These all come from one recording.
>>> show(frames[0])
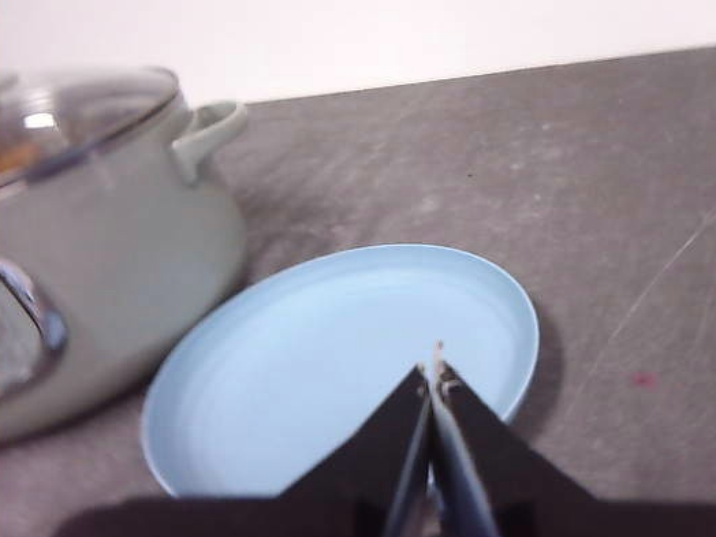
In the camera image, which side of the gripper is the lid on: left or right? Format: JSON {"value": "left"}
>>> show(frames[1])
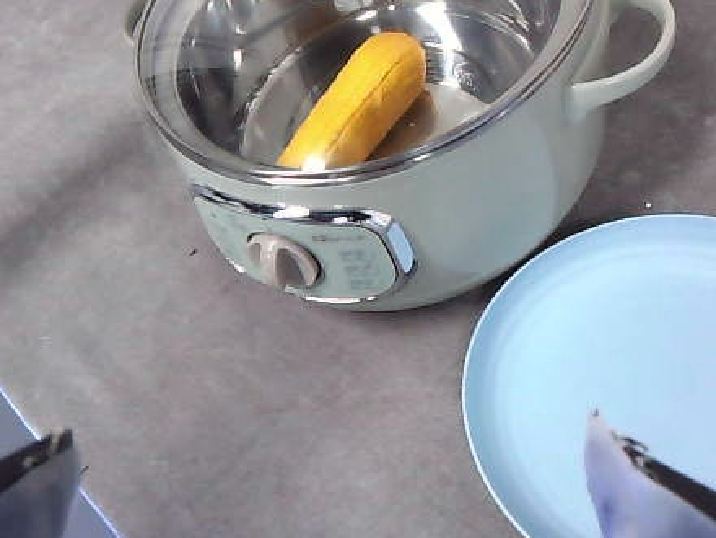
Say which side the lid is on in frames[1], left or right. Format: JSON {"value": "left"}
